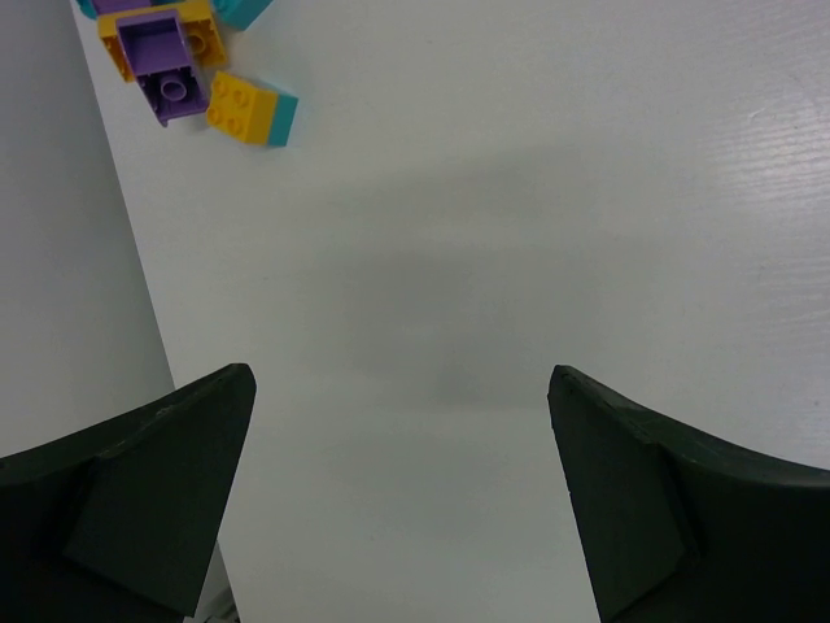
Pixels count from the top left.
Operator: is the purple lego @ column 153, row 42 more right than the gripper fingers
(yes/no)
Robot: no
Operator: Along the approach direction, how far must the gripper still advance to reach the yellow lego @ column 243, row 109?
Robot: roughly 0.192m
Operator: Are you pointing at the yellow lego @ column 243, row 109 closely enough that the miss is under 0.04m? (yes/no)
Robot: no
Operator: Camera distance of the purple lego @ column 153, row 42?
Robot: roughly 0.270m
